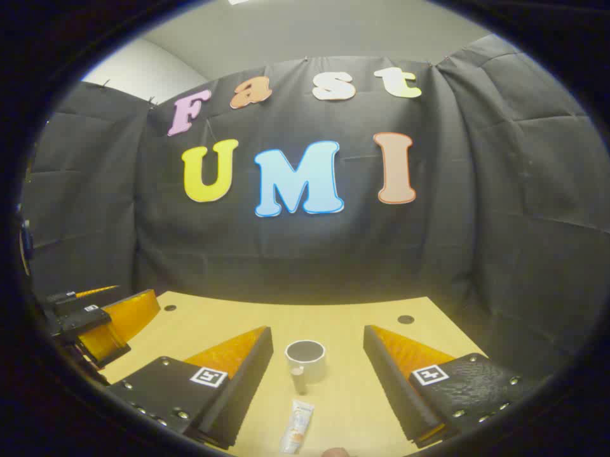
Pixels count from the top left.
1. Given 1000 millimetres, is point (x=476, y=178) nearer the camera than that?
A) Yes
B) No
A
2. Given 400 millimetres, is point (x=168, y=263) nearer the camera than that?
A) Yes
B) No
B
3. Given 100 millimetres, is point (x=212, y=379) nearer the camera than that?
A) No
B) Yes
B
4. Given 2000 millimetres, is point (x=363, y=231) nearer the camera than that?
A) No
B) Yes
B
5. Given 500 millimetres, is point (x=311, y=150) nearer the camera than that?
A) No
B) Yes
A
6. Given 2000 millimetres, is point (x=438, y=214) nearer the camera than that?
A) Yes
B) No
A
7. Find the depth of point (x=301, y=278).
A) 351 millimetres
B) 1562 millimetres
C) 740 millimetres
C
